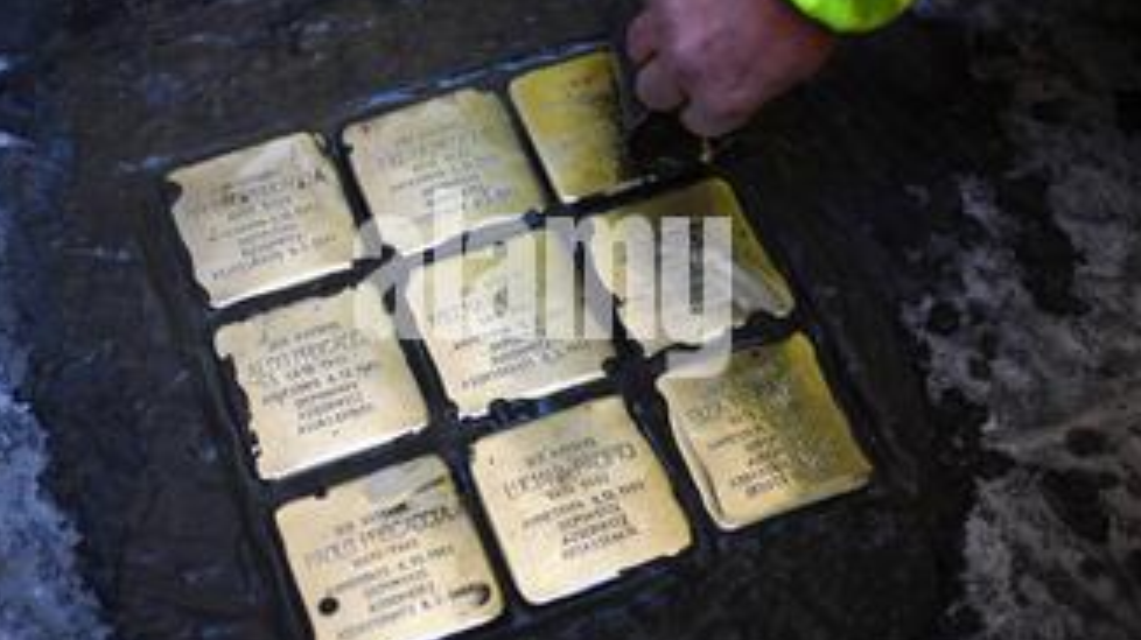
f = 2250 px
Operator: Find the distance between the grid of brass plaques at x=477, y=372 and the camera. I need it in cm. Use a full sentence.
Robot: From the viewpoint of this photo, the grid of brass plaques at x=477, y=372 is 114.9 centimetres away.
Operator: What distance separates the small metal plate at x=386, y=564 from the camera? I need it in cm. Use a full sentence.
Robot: The estimated depth of the small metal plate at x=386, y=564 from the camera is 110.2 centimetres.
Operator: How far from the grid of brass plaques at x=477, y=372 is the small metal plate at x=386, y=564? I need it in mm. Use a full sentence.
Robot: The Euclidean distance from the small metal plate at x=386, y=564 to the grid of brass plaques at x=477, y=372 measures 113 millimetres.
